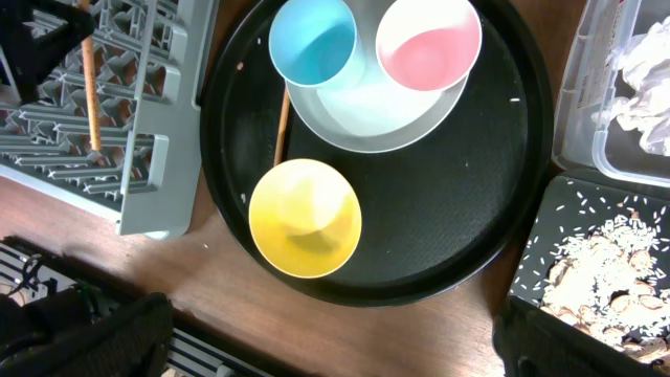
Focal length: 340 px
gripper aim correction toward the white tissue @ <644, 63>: 24.7 cm to the right and 5.0 cm up
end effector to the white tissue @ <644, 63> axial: 21.5 cm
